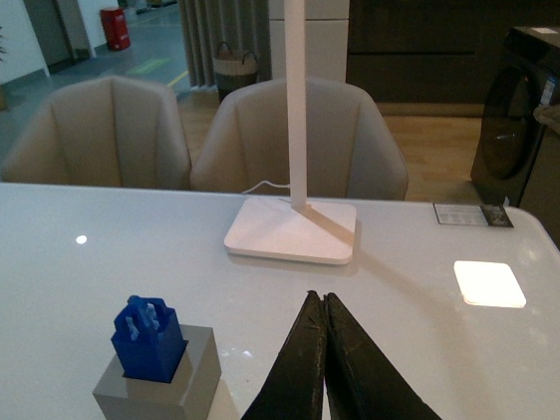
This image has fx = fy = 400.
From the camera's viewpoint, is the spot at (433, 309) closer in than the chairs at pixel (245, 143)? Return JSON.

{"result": true}

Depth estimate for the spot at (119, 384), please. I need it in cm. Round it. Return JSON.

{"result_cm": 37}

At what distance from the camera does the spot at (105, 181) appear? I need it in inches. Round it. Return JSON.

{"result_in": 42}

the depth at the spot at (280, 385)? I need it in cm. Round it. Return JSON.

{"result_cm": 7}

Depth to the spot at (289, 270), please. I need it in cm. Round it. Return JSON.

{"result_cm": 63}

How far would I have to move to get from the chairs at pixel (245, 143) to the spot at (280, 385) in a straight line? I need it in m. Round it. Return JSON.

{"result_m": 0.90}

